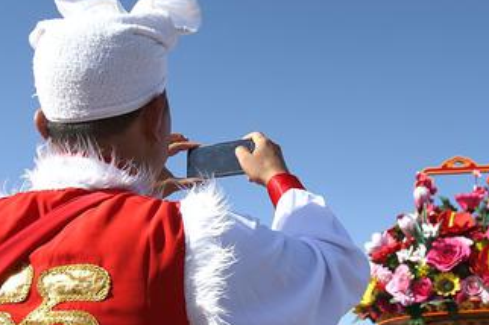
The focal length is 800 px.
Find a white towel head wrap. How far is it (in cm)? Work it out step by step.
Location: (107, 53)
Edges: (37, 90), (198, 5)
Size in the image = √((198 − 37)² + (90 − 5)²) = 182 px
Actual size ≈ 31.9 cm
Depth = focal length × actual size / size in the image = 800 × 31.9 / 182 = 140.2 cm
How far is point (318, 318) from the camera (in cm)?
129.2
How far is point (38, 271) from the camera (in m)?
1.270
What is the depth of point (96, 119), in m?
1.403
